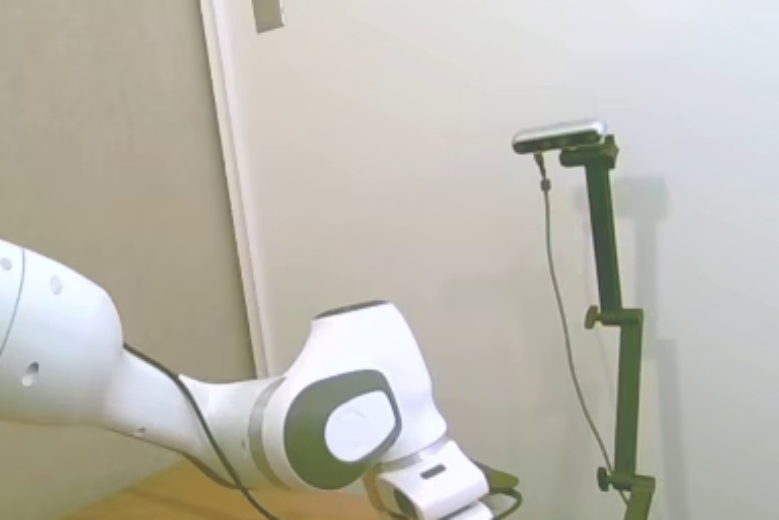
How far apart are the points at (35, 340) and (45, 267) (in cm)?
4.9
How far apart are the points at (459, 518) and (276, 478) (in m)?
0.148
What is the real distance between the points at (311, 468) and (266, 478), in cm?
5.9
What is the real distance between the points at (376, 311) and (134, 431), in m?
0.216
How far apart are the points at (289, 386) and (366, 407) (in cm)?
6.1
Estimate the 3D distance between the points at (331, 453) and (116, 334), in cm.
18.3
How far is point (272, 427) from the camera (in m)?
0.604
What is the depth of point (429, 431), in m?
0.668
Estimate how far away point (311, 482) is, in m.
0.602
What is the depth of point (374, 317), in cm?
64.8
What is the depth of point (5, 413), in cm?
48.4
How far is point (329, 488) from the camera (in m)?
0.609
